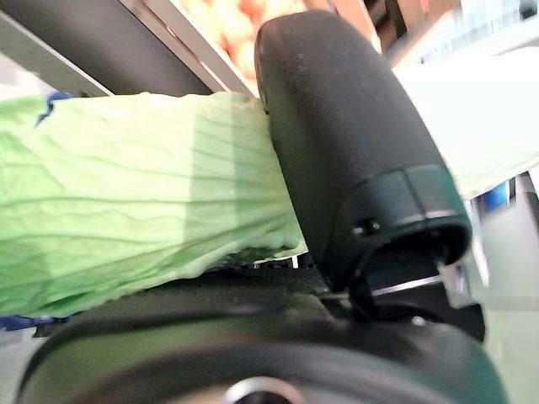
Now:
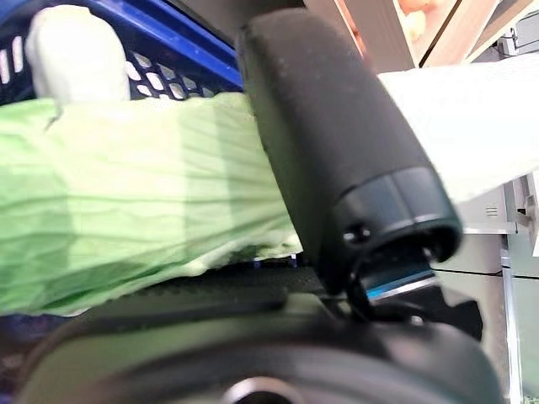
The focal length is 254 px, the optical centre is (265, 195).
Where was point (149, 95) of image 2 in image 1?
hidden
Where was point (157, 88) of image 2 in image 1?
hidden
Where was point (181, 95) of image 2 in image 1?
hidden
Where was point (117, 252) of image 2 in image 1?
moved
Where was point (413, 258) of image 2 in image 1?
on the gripper
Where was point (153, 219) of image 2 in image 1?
moved
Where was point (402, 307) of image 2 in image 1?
on the gripper
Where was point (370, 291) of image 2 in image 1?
moved
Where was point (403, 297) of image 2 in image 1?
on the gripper
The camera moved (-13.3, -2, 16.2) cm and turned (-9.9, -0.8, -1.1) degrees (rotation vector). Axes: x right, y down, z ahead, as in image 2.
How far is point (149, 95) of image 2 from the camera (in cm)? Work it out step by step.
Same point in image 1: hidden, so can't triangulate
Depth by eye: about 31.6 cm
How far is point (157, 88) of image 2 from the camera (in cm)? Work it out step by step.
Same point in image 1: hidden, so can't triangulate
Depth by eye: about 30.9 cm
